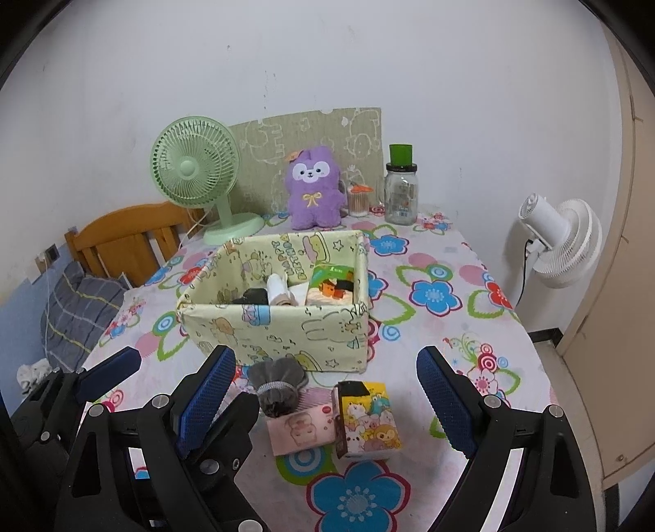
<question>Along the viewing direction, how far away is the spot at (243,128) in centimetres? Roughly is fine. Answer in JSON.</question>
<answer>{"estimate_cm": 58}</answer>
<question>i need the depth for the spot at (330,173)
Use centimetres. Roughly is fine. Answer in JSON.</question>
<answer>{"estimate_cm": 56}</answer>
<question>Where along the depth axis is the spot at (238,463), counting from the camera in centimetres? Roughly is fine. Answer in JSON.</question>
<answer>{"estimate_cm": 7}</answer>
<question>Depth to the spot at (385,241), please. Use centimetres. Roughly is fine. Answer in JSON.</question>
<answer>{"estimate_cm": 50}</answer>
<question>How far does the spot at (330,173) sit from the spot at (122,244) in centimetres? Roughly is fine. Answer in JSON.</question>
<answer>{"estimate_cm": 88}</answer>
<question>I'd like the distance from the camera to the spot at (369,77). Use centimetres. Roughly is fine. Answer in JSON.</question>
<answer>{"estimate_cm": 48}</answer>
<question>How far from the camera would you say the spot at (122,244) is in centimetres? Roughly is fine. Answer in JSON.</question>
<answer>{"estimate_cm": 78}</answer>
